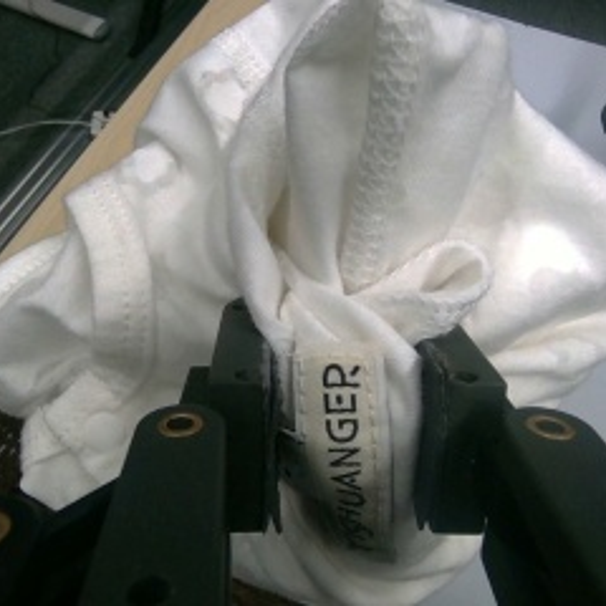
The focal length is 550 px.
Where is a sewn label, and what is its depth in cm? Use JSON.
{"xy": [337, 372], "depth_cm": 8.5}
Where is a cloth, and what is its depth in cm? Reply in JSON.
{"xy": [362, 246], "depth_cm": 9.6}
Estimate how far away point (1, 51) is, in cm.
155.4
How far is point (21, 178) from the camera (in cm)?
137.2
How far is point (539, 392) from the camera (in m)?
0.12
